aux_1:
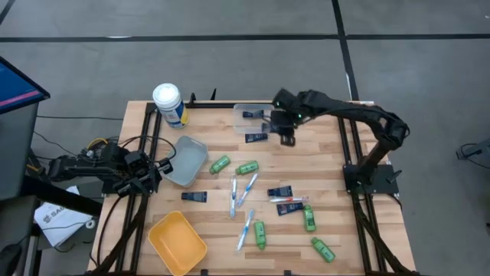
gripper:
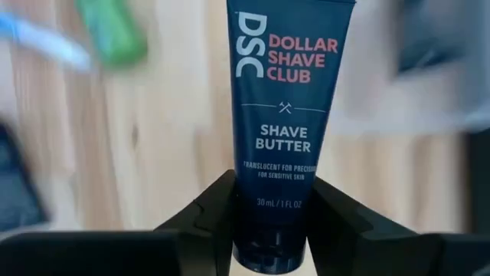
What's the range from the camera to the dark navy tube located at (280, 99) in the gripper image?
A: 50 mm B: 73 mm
B
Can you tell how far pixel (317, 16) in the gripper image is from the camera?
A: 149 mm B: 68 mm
B
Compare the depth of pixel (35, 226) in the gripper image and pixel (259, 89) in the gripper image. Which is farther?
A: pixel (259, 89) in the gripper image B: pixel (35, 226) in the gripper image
B
